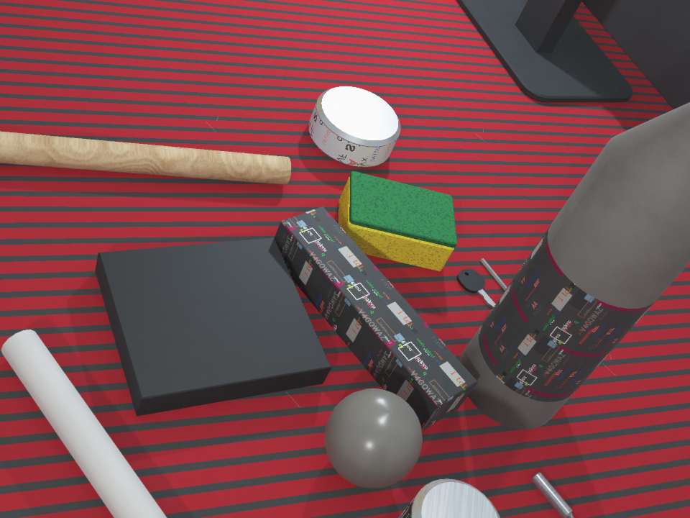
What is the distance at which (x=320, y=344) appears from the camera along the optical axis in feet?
2.181

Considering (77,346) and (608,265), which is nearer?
(608,265)

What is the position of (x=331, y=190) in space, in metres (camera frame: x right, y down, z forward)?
(-0.012, -0.063, 0.819)

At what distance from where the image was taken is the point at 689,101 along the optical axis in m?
0.928

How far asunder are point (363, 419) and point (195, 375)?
0.395 ft

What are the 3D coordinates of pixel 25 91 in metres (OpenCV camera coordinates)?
(-0.278, -0.145, 0.778)

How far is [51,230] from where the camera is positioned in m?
0.686

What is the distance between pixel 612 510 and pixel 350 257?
278mm

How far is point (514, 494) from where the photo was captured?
0.659 m

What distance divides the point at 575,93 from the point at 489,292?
370 millimetres

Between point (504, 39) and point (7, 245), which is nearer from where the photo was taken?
point (7, 245)

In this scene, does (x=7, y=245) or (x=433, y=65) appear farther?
(x=433, y=65)

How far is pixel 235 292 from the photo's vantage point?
0.672 meters

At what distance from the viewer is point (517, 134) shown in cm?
97.5

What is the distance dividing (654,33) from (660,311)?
313 mm

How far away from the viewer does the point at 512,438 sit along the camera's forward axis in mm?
693

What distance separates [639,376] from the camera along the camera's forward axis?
30.85 inches
